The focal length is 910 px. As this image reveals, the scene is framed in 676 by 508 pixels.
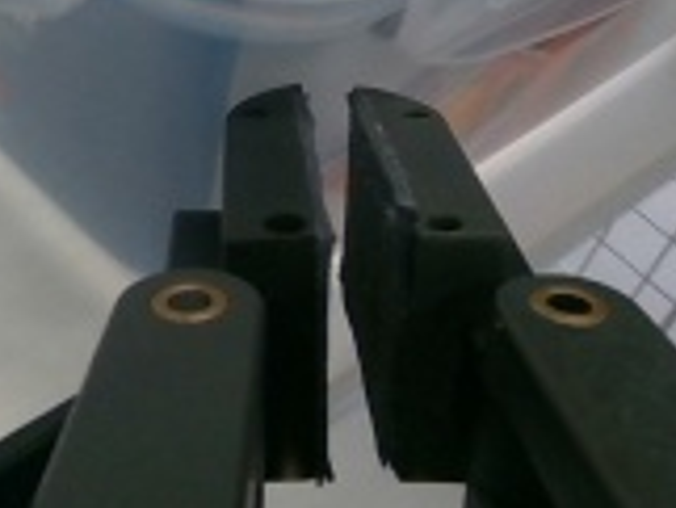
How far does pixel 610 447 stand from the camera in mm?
60

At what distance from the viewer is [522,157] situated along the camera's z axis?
0.185 meters

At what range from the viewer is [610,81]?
0.207m

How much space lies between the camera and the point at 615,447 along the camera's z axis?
0.061 m

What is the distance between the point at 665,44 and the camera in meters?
0.224

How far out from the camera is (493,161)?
0.182m

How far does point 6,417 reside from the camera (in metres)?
0.314
